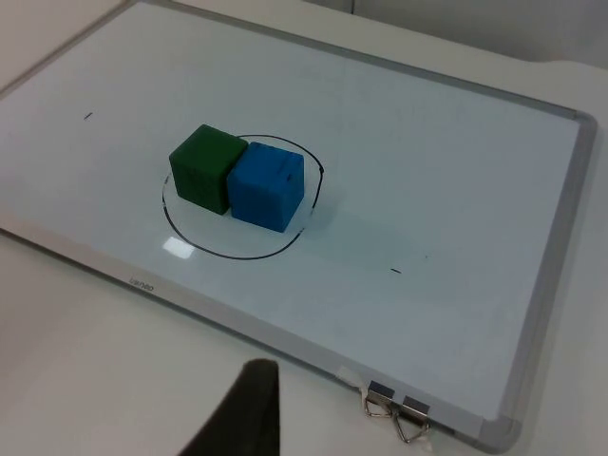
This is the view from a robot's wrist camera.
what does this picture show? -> a green cube and a blue cube sit side by side on a whiteboard, with a dark hand-drawn loop around them.
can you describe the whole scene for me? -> a whiteboard with a grey frame lies flat on a pale surface, with a green cube and a blue cube touching each other on it. a thin dark loop is drawn around the cubes, and there are a few small marks elsewhere on the board. black binder clips are attached to the near edge, and a blurry dark shape pokes in at the bottom of the view.
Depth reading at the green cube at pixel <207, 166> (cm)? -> ~47.7 cm.
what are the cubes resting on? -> they're on a whiteboard with a grey frame that's lying flat.
